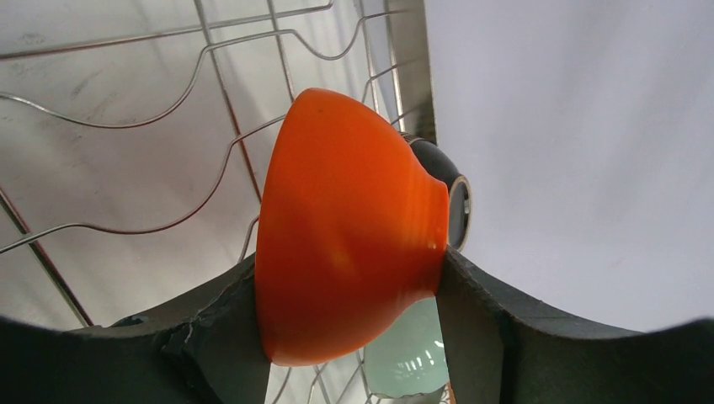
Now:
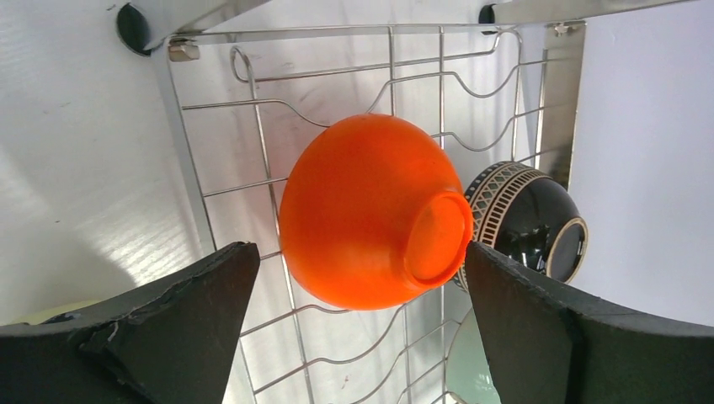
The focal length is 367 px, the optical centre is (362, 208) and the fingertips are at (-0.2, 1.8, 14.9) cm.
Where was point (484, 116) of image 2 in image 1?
[338, 82]
